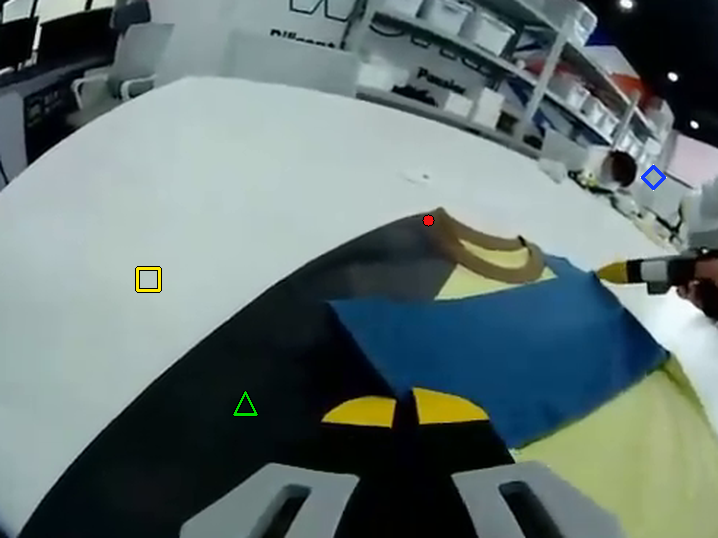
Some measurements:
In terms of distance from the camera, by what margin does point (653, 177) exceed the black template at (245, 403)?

278.9 cm.

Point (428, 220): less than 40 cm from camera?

Yes.

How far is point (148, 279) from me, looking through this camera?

14.0 cm.

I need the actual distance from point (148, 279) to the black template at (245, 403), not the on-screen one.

9.1 cm.

